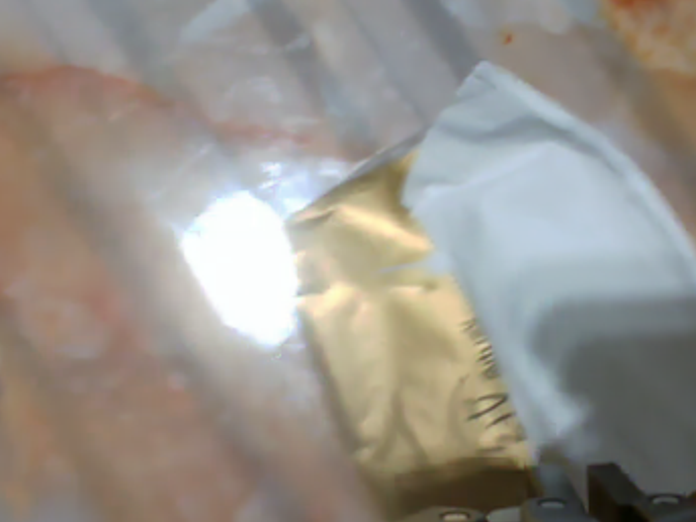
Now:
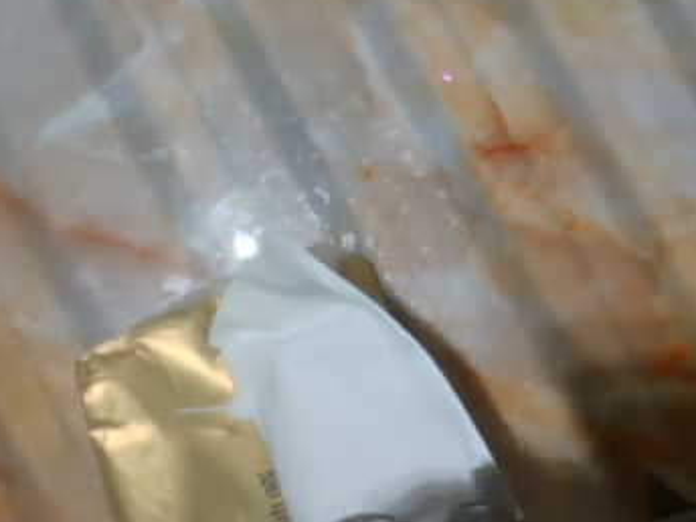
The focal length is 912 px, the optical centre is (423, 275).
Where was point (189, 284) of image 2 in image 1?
[345, 166]
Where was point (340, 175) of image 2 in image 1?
[479, 41]
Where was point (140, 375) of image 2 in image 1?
[339, 239]
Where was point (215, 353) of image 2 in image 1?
[406, 212]
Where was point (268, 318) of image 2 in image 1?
[461, 168]
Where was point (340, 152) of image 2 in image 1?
[477, 19]
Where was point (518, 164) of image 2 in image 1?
[657, 10]
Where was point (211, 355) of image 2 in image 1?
[402, 214]
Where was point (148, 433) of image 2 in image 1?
[350, 296]
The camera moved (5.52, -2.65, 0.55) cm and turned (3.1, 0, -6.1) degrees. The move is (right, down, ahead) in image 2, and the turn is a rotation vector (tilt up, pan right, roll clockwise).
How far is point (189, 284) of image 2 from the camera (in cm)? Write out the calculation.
Match in image 1: (345, 166)
Lens distortion: small
Without the rotation = (345, 166) rotated by (-3.1, 0, 6.1) degrees = (355, 208)
Disparity in x = 355 - 189 = 166 px
Pixels from centre = 355 - 423 = -68 px
Depth = (focal length * move right - pixels from centre * move ahead) / disparity = (912 * 5.52 - (-68) * 0.55) / 166 = (5034.24 - (-37.4)) / 166 = 5071.64 / 166 = 30.6 cm
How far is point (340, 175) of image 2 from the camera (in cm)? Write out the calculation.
Match in image 1: (479, 41)
Lens distortion: small
Without the rotation = (479, 41) rotated by (-3.1, 0, 6.1) degrees = (500, 100)
Disparity in x = 500 - 340 = 160 px
Pixels from centre = 500 - 423 = 77 px
Depth = (focal length * move right - pixels from centre * move ahead) / disparity = (912 * 5.52 - 77 * 0.55) / 160 = (5034.24 - 42.35) / 160 = 4991.89 / 160 = 31.2 cm
